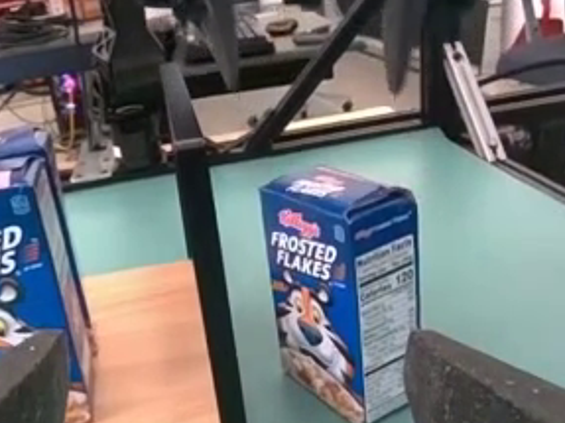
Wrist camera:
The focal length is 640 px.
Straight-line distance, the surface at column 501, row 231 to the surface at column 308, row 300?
26.3 centimeters
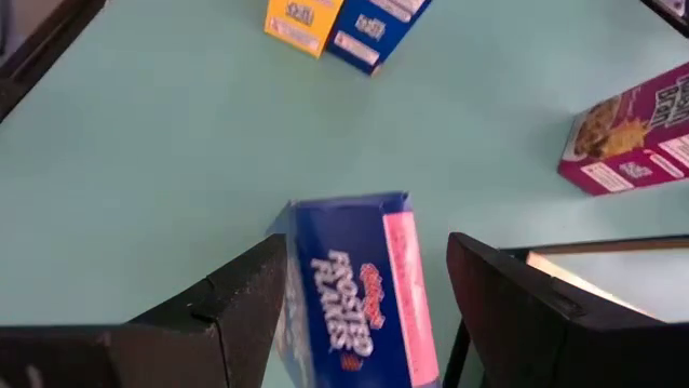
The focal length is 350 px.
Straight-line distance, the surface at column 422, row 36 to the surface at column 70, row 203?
26.9 centimeters
